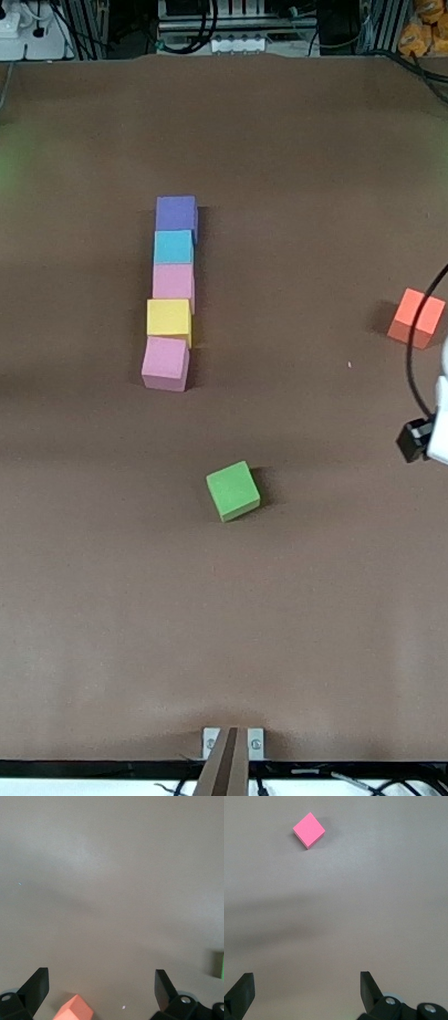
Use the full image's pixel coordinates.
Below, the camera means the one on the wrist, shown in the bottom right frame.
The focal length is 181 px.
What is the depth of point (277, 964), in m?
0.583
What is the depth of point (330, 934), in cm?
56.9
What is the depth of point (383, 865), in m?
0.532
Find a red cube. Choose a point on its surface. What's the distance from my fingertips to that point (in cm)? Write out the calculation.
Where the fingertips would meet: pixel (307, 974), depth ≈ 16.4 cm
Red cube: pixel (309, 830), depth ≈ 45.1 cm
Forward = object depth − fingertip depth = 45.1 − 16.4 = 28.7 cm
Right of the fingertips ≈ -1.6 cm
Down from the fingertips ≈ -25.5 cm
Total distance = √(forward² + right² + down²) = √(28.7² + (-1.6)² + (-25.5)²) = 38.4 cm
